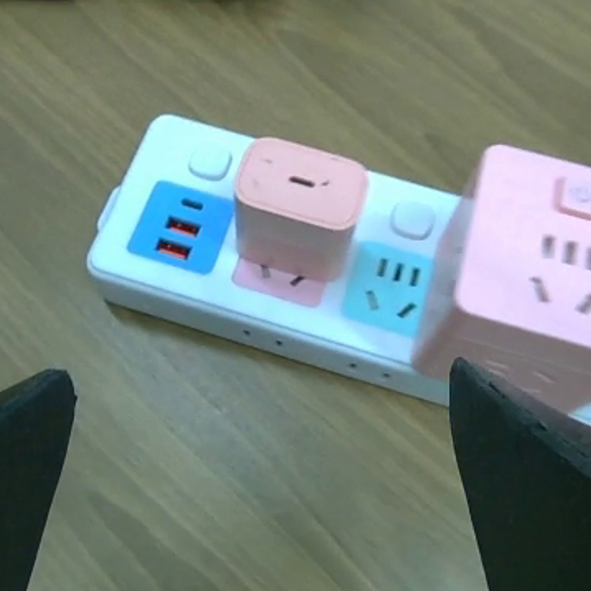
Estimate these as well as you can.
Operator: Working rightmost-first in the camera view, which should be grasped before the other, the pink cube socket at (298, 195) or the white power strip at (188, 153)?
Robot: The pink cube socket.
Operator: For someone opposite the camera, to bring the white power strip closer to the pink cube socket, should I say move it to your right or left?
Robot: Left.
